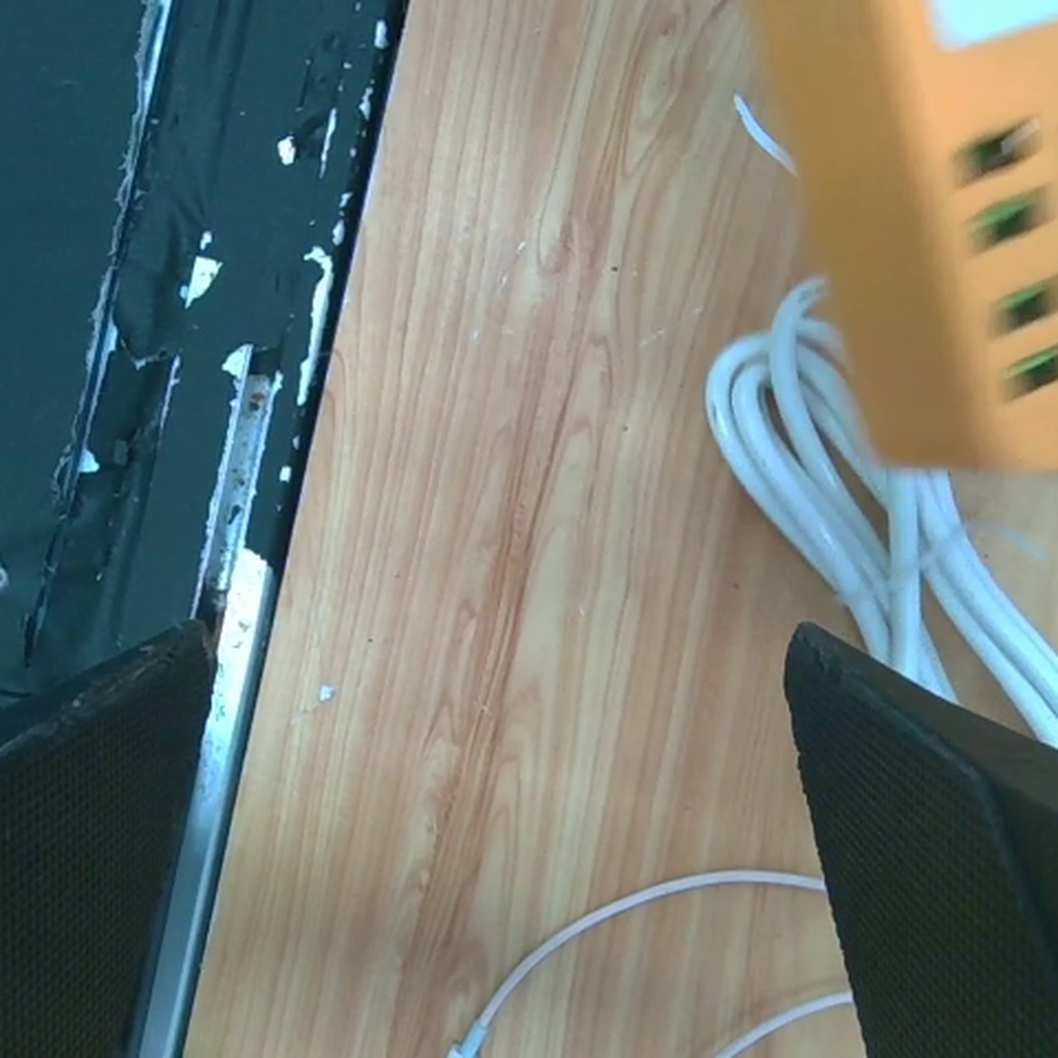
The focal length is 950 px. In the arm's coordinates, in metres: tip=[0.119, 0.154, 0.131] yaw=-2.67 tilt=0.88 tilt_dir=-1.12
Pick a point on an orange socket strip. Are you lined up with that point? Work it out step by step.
Orange socket strip: at (979, 115)
Where the gripper would land if it went straight down: (502, 599)
Error right in the image ≈ 0.066 m
Error up in the image ≈ 0.074 m
Image right, in the arm's axes = (cos(yaw), sin(yaw)) = (cos(-2.67), sin(-2.67)) = (-0.891, -0.454)
Image up, in the arm's axes = (-sin(yaw), cos(yaw)) = (0.454, -0.891)
Move = error right × image right + error up × image up = 0.066 × (-0.891, -0.454) + 0.074 × (0.454, -0.891) = (-0.025, -0.096) m
Target = tip + move = (0.119, 0.154) + (-0.025, -0.096) = (0.094, 0.058) m
Length of the move = √((-0.025)² + (-0.096)²) = 0.099 m
Lined up (within 0.02 m)? 0.099 ≥ 0.02, so no
